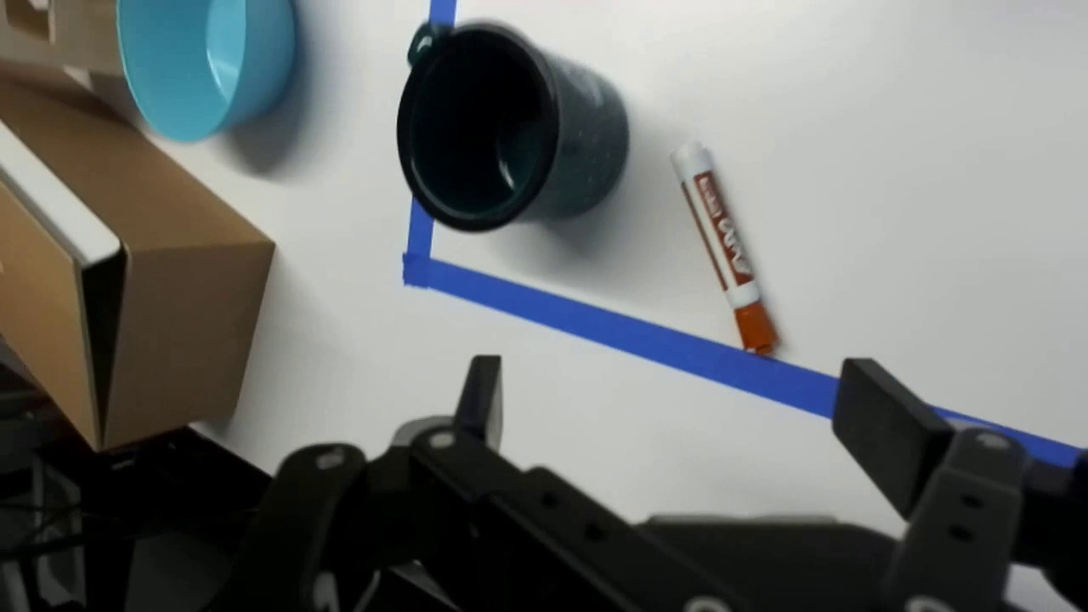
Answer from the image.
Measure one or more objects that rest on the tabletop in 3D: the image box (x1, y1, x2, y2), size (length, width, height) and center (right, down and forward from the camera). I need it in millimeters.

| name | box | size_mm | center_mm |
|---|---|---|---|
| orange dry-erase marker | [671, 142, 779, 355] | [122, 18, 16] | [101, -32, 346] |
| dark green mug | [397, 22, 629, 231] | [102, 101, 95] | [-12, -99, 356] |

